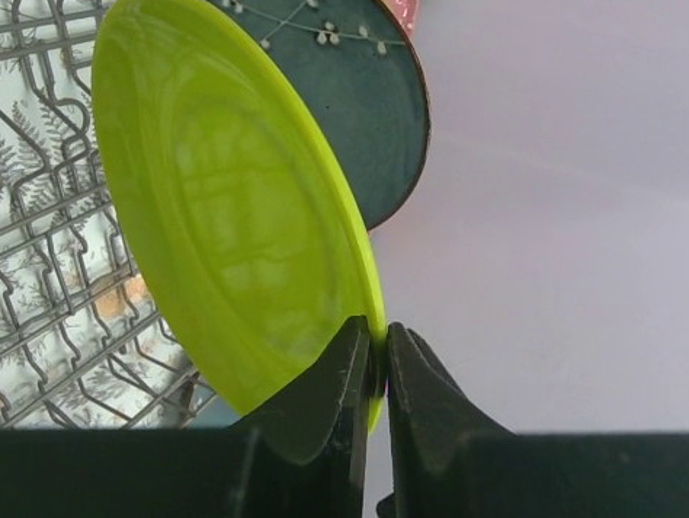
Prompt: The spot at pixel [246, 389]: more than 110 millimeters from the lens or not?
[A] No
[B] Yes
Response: B

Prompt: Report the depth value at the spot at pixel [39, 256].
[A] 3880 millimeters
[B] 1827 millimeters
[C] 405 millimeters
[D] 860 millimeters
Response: C

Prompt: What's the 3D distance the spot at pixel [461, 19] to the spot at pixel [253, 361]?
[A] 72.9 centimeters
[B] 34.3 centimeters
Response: A

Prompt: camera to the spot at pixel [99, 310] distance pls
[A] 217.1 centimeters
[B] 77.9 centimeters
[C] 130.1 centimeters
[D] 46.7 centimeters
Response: D

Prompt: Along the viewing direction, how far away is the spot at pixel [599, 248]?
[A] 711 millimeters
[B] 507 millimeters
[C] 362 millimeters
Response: A

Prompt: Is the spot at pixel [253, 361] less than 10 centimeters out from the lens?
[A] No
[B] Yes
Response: A

